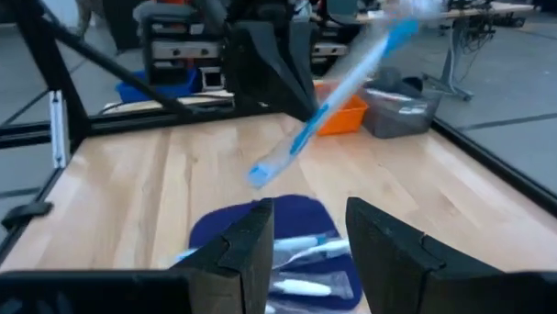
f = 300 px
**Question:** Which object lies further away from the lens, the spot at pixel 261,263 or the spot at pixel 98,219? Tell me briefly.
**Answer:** The spot at pixel 98,219 is deeper.

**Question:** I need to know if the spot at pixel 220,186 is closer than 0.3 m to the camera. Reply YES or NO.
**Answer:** NO

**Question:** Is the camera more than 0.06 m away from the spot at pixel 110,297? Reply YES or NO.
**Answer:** NO

